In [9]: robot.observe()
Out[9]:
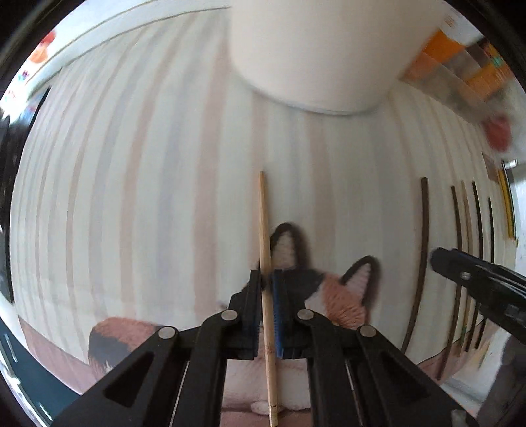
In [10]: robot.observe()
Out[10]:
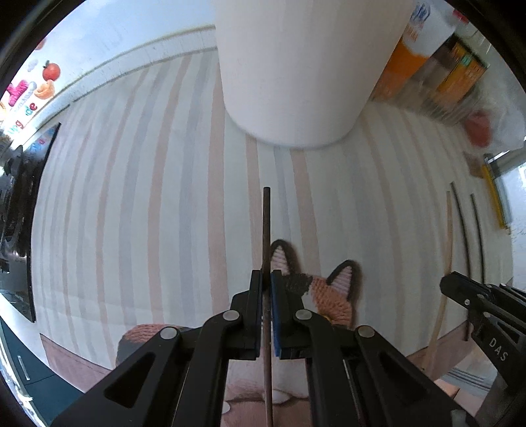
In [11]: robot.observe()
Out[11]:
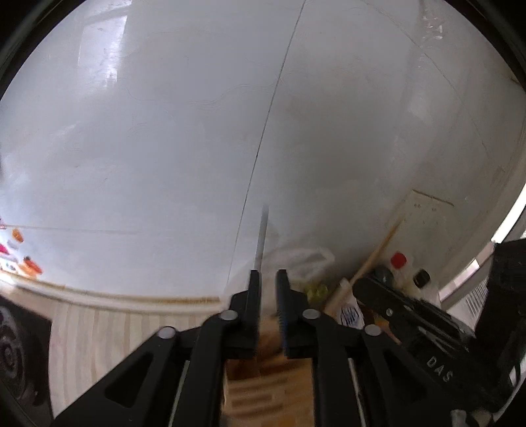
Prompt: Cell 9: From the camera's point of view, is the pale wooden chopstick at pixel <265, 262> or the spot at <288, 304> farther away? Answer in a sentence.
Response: Measured from the camera, the farther of the spot at <288, 304> and the pale wooden chopstick at pixel <265, 262> is the pale wooden chopstick at pixel <265, 262>.

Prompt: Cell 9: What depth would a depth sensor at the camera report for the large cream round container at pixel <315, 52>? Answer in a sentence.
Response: The estimated depth of the large cream round container at pixel <315, 52> from the camera is 8.2 centimeters.

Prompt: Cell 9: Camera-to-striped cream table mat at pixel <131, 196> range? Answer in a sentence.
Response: The z-distance from the camera to the striped cream table mat at pixel <131, 196> is 12.9 centimeters.

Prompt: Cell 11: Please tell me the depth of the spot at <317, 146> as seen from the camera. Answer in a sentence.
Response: The range from the camera to the spot at <317, 146> is 17.8 centimeters.

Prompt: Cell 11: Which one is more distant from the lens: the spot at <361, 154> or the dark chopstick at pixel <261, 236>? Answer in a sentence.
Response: Between the spot at <361, 154> and the dark chopstick at pixel <261, 236>, the more distant from the lens is the dark chopstick at pixel <261, 236>.

